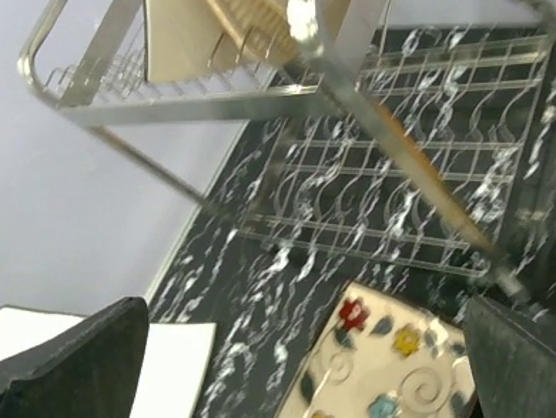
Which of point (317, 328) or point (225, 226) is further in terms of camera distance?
point (225, 226)

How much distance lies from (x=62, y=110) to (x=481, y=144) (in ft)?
1.575

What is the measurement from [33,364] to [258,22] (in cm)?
29.9

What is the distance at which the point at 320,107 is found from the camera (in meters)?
0.351

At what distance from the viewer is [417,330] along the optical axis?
596mm

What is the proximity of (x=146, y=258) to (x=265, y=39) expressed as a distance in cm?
73.5

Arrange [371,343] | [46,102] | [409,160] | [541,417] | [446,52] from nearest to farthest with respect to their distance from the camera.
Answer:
[541,417] → [409,160] → [46,102] → [371,343] → [446,52]

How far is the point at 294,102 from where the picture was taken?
357mm

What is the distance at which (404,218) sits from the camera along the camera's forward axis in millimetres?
705

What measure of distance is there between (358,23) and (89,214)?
721 mm

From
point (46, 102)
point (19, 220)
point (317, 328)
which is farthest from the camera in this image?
point (19, 220)

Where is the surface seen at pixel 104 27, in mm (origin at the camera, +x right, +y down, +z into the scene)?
(-186, -195, 621)

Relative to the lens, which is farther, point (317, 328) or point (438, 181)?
point (317, 328)

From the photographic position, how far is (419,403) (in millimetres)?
559

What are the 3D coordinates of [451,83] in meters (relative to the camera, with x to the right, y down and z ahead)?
(0.237, -0.171, 0.756)

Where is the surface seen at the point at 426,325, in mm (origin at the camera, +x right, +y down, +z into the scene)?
(161, 126, 589)

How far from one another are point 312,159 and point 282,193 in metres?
0.070

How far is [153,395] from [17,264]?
0.695 metres

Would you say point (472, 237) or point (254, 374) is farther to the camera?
point (254, 374)

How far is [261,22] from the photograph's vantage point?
0.359 meters

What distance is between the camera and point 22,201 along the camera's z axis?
2.881 feet

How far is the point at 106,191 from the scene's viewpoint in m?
0.962

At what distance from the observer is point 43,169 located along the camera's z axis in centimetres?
88.8
